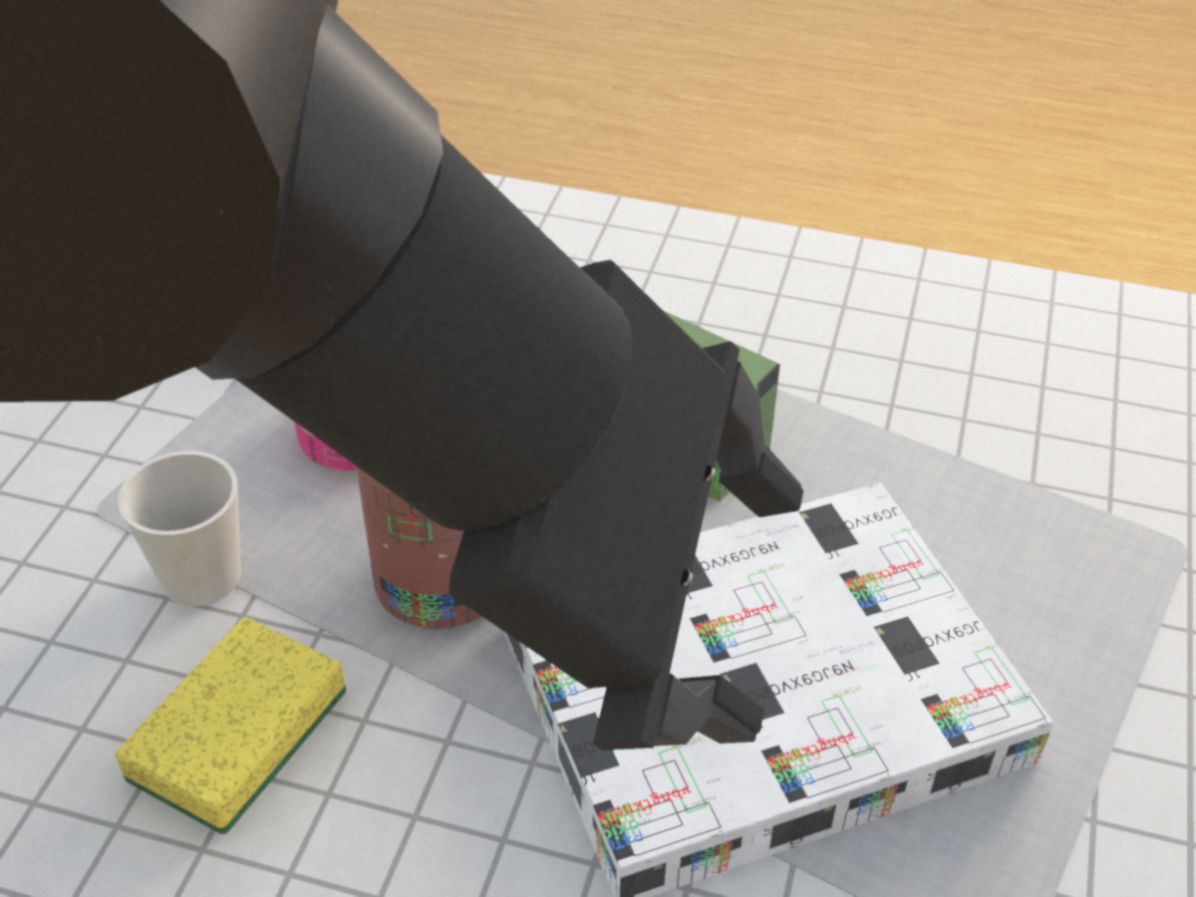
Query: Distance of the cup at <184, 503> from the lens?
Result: 92.6 cm
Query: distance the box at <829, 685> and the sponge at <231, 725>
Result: 33.7 cm
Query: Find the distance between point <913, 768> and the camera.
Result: 78.9 cm
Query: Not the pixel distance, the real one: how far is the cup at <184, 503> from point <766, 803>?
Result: 41.1 cm
